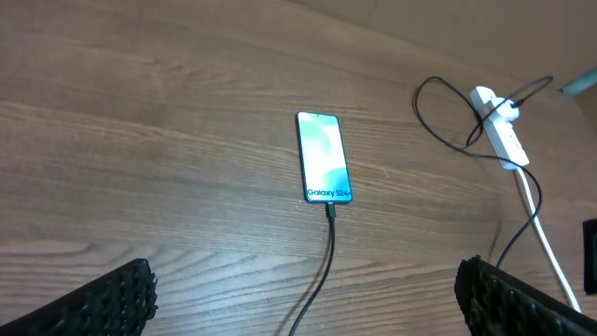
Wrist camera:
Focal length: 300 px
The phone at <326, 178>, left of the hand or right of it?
right
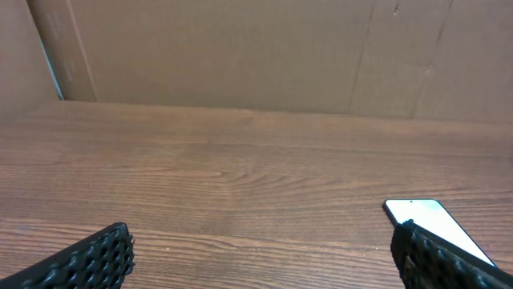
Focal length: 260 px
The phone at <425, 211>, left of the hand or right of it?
right
